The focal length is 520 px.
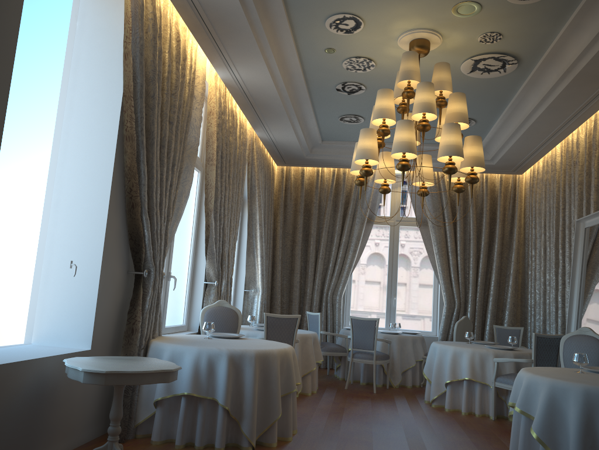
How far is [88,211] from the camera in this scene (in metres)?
4.49

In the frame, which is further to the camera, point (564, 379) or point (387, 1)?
point (387, 1)

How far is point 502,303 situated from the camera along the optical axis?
33.4 ft

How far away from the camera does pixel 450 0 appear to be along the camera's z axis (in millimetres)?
5126

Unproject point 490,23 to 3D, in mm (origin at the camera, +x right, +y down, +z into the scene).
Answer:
(2021, -2126, 5488)

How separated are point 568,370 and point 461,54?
370cm

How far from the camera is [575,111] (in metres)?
6.97

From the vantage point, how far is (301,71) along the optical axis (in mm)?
6840

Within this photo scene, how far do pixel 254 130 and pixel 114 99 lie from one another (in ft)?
15.3

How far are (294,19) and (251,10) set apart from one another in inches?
25.8

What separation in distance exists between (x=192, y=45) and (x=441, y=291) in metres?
6.89

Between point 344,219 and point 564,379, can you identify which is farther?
point 344,219

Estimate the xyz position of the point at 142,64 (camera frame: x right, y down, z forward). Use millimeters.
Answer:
(-1404, -1436, 4639)

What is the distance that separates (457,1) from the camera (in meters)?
5.14

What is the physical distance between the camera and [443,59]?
635 centimetres

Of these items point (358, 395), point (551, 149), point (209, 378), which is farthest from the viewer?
point (551, 149)

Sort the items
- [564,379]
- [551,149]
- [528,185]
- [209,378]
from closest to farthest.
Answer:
[564,379] → [209,378] → [551,149] → [528,185]

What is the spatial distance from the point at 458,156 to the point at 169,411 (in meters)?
3.64

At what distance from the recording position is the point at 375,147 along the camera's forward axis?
5404 millimetres

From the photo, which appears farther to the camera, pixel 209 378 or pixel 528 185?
pixel 528 185

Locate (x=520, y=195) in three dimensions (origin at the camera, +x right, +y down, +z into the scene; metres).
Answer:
(4.37, -0.58, 10.27)

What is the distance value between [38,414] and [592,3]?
19.3 feet

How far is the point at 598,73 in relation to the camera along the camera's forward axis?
5.87 m
